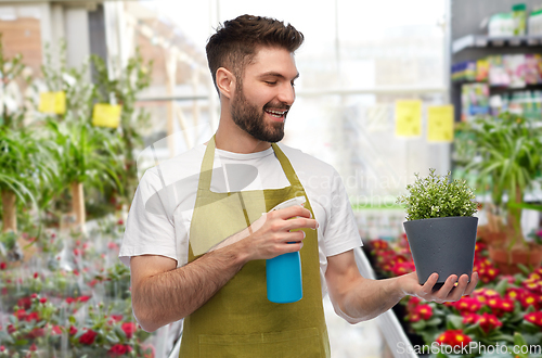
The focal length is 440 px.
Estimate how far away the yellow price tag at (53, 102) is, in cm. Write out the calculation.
Opposite edges: (38, 102), (65, 102)
Actual span: about 19.3 cm
Span in the image = 65 - 38 = 27 px
Distance from the camera = focal length * actual span / span in the image = 440 * 19.3 / 27 = 314.5 cm
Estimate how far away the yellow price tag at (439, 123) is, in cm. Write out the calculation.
Opposite edges: (440, 105), (440, 142)
Actual span: about 25.8 cm
Span in the image = 142 - 105 = 37 px
Distance from the camera = focal length * actual span / span in the image = 440 * 25.8 / 37 = 306.8 cm
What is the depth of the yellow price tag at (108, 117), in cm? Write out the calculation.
Opposite edges: (92, 115), (120, 115)
Actual span: about 19.2 cm
Span in the image = 120 - 92 = 28 px
Distance from the camera = focal length * actual span / span in the image = 440 * 19.2 / 28 = 301.7 cm
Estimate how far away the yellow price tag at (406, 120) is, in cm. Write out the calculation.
Opposite edges: (408, 99), (408, 137)
Actual span: about 26.9 cm
Span in the image = 137 - 99 = 38 px
Distance from the camera = focal length * actual span / span in the image = 440 * 26.9 / 38 = 311.5 cm
